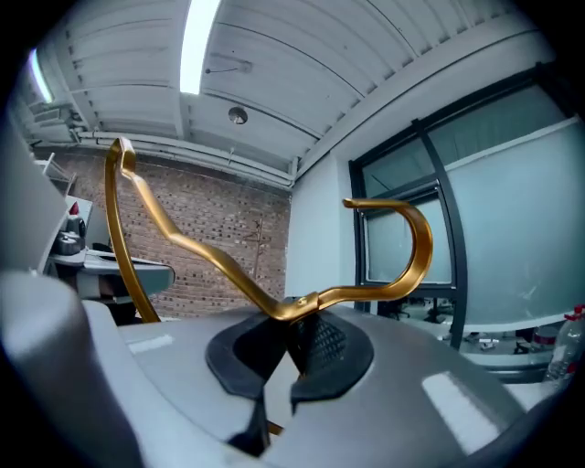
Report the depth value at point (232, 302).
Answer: Around 5.3 ft
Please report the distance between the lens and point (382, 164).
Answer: Around 4.6 ft
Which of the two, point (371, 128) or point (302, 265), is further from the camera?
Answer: Point (302, 265)
